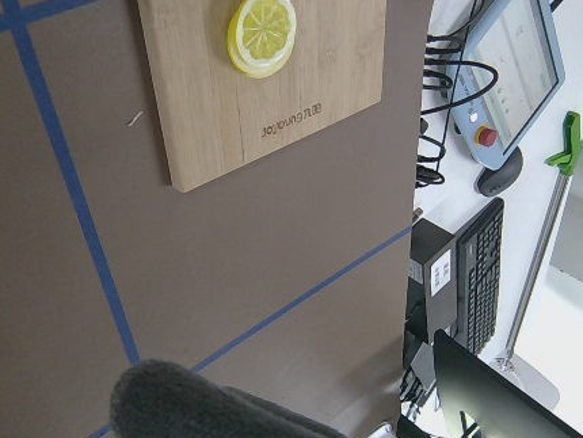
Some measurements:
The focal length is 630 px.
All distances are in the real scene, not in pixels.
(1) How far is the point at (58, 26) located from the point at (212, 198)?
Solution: around 20.4 cm
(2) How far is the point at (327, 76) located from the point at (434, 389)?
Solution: around 89.0 cm
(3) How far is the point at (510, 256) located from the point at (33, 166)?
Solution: around 117.6 cm
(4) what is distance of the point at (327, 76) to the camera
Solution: around 57.0 cm
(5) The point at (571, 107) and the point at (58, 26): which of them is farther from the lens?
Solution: the point at (571, 107)
